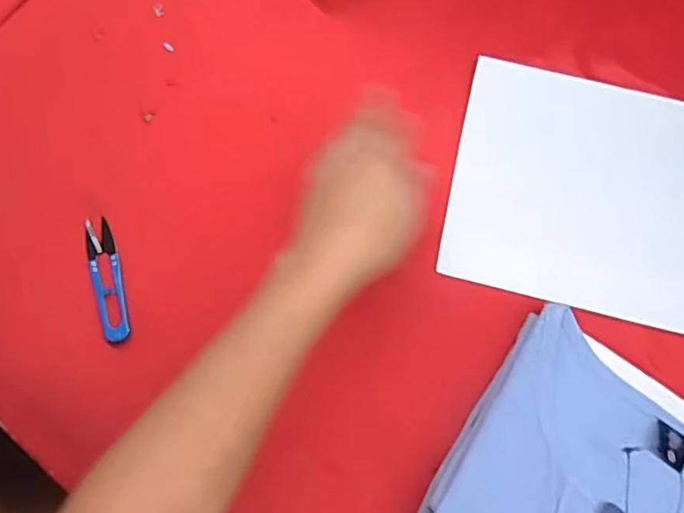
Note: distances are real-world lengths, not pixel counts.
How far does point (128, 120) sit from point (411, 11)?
28.0 centimetres

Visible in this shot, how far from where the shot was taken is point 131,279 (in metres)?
0.460

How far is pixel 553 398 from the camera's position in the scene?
42.9cm

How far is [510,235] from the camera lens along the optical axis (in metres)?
0.498

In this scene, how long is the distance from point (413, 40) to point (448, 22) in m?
0.040

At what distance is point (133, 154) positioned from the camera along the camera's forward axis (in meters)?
0.492

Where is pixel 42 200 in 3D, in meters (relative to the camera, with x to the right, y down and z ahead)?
(-0.252, -0.047, 0.471)

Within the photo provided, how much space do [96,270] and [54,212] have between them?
64 mm

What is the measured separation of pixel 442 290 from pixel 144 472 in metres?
0.256

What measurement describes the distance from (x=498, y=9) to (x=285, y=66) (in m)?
0.212

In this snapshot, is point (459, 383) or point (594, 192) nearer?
point (459, 383)

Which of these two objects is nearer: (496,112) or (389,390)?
(389,390)

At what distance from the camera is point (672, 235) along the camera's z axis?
499mm

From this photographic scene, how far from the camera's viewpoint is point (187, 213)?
0.484m

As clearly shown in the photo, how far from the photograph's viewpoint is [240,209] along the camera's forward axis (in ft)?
1.604

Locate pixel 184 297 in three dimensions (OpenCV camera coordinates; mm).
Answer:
(-127, 31, 466)

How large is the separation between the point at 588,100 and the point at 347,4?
0.228 m

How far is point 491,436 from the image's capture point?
1.374ft

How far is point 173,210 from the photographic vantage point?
1.581 feet

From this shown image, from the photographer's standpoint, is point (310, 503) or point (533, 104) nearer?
point (310, 503)

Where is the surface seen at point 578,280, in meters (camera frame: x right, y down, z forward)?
(0.186, 0.016, 0.494)
